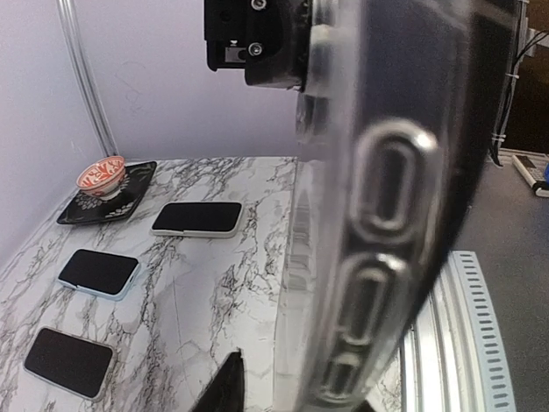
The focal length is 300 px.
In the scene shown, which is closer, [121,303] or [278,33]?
[278,33]

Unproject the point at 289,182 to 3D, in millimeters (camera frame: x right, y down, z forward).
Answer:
(28, -42, 536)

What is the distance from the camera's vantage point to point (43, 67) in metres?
0.516

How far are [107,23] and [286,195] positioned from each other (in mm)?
620

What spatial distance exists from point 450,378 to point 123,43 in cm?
87.8

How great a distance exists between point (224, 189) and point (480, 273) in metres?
0.446

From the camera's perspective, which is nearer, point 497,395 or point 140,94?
point 497,395

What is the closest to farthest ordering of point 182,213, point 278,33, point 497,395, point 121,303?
1. point 278,33
2. point 497,395
3. point 121,303
4. point 182,213

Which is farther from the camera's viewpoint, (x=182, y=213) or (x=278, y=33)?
(x=182, y=213)

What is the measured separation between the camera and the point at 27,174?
513 millimetres

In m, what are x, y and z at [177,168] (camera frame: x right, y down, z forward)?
(-0.216, -0.083, 0.634)

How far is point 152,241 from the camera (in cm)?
45.1

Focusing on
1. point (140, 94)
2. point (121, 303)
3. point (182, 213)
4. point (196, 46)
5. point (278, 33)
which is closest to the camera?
point (278, 33)

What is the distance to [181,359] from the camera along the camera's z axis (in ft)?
0.944

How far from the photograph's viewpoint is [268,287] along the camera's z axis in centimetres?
36.0

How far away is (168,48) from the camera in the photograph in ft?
1.932

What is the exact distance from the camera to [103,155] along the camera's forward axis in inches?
29.99

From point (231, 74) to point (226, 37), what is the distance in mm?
525

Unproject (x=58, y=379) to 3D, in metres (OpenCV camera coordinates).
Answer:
(-0.265, 0.209, 0.251)

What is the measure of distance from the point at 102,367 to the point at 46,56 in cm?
70.8

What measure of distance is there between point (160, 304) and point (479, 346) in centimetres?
39.2

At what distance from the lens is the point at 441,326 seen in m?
0.282

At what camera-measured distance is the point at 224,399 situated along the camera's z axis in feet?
0.218
